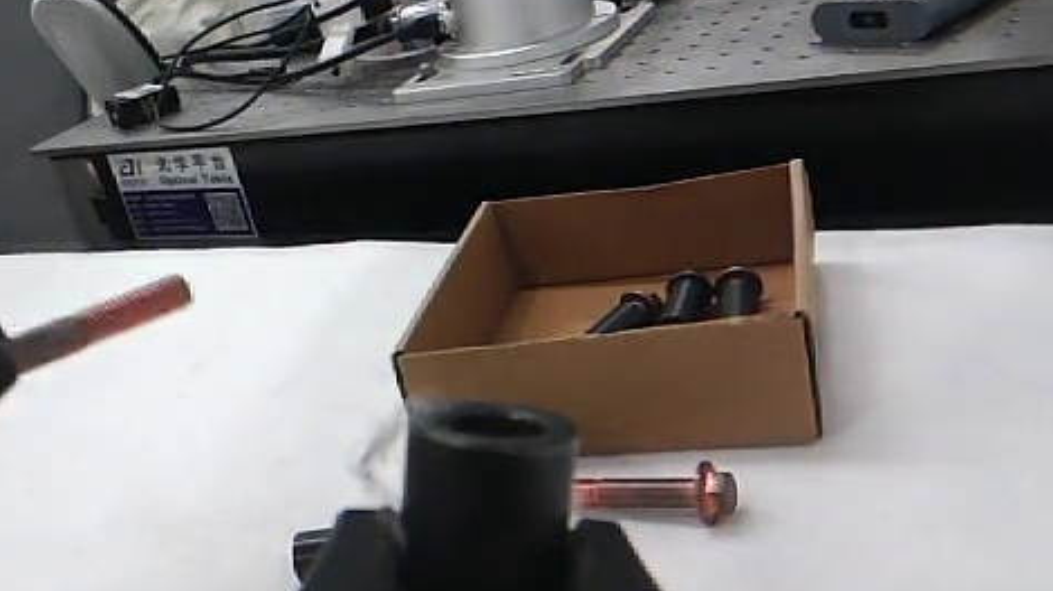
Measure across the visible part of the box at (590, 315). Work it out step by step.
Real span ~ 14.9 cm
Endpoints: (408, 327), (815, 302)
Span in pixels = sqrt((815 - 408)**2 + (327 - 302)**2) = 408 px
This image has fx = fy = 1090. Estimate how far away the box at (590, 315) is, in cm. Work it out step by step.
Distance = focal length * real span / span in pixels = 1090 * 14.9 / 408 = 39.8 cm
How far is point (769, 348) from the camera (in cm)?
35.4
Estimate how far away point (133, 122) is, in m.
0.79
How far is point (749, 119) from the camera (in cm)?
56.2
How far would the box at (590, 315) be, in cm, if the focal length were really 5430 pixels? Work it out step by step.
Distance = focal length * real span / span in pixels = 5430 * 14.9 / 408 = 198.3 cm
